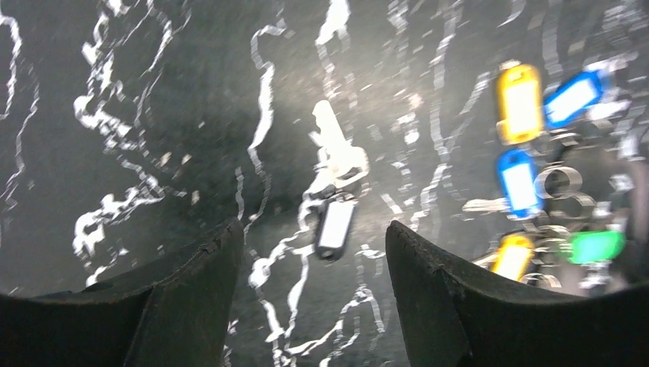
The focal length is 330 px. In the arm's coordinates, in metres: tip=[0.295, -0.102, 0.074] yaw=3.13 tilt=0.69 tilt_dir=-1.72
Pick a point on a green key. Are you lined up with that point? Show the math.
Green key: pixel (595, 246)
Spot straight below the gripper: (303, 196)
Offset right in the picture ~ 0.208 m
Offset up in the picture ~ -0.041 m
Picture right, in the arm's axes = (cos(yaw), sin(yaw)) = (cos(3.13), sin(3.13)) = (-1.000, 0.012)
Picture up, in the arm's axes = (-sin(yaw), cos(yaw)) = (-0.012, -1.000)
Move = offset right * picture right + offset up * picture up = 0.208 * (-1.000, 0.012) + (-0.041) * (-0.012, -1.000) = (-0.208, 0.043) m
New position = tip + move = (0.295, -0.102) + (-0.208, 0.043) = (0.087, -0.059) m
Distance to move = sqrt((-0.208)**2 + 0.043**2) = 0.212 m
Lined up (within 0.02 m)? 0.212 >= 0.02, so no
